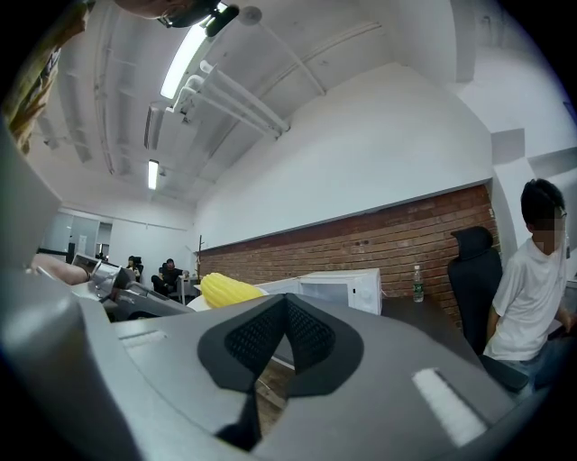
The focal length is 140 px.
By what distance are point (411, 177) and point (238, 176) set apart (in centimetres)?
239.7

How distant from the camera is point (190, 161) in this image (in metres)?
2.439

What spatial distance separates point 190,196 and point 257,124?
3554 millimetres

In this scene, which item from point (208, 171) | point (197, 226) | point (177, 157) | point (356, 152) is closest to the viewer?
point (356, 152)

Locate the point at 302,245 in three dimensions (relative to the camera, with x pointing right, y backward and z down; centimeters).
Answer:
(13.0, -137.2, 17.7)

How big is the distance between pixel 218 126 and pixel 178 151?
0.770 meters

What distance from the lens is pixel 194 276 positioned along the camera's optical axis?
3057mm

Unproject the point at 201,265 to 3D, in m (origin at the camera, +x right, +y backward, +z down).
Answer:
(-2.405, -3.275, 1.018)

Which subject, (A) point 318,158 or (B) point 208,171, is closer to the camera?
(A) point 318,158

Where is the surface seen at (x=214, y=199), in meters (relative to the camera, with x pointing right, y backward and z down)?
(-1.755, -2.898, -0.664)

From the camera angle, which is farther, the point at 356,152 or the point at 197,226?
the point at 197,226

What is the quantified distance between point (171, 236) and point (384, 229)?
5.063 meters

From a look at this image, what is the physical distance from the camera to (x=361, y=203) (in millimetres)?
946

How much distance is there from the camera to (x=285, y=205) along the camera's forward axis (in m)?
1.423

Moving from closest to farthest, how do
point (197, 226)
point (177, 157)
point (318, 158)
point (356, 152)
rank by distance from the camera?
point (356, 152) → point (318, 158) → point (177, 157) → point (197, 226)

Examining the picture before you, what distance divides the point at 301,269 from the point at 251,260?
2.815 ft

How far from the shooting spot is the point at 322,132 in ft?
4.094

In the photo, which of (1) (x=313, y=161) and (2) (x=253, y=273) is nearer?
(1) (x=313, y=161)

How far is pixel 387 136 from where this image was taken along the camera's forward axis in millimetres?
841

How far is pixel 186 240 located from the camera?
12.280 feet

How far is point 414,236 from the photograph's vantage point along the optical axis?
30.60 inches

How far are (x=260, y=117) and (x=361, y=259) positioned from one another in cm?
197.7

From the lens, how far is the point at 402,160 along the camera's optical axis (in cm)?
76.8
